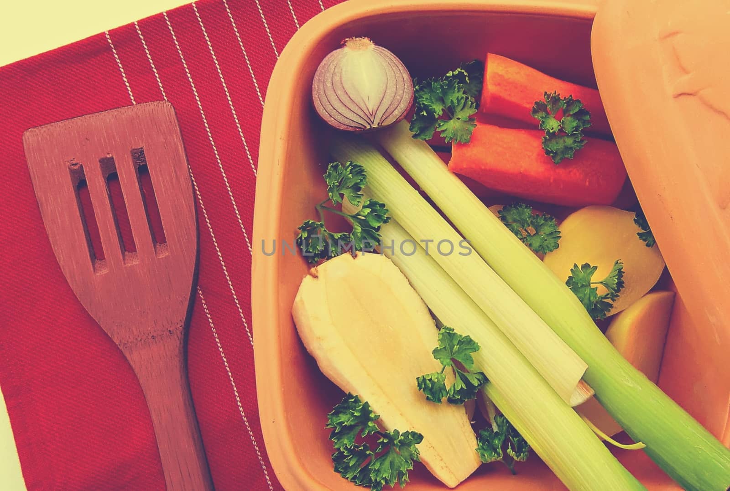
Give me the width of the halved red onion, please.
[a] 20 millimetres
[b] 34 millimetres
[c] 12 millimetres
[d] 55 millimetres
d
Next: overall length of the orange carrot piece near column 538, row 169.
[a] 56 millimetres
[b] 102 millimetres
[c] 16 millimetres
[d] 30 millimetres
b
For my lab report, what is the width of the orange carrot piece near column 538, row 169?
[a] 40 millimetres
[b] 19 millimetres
a
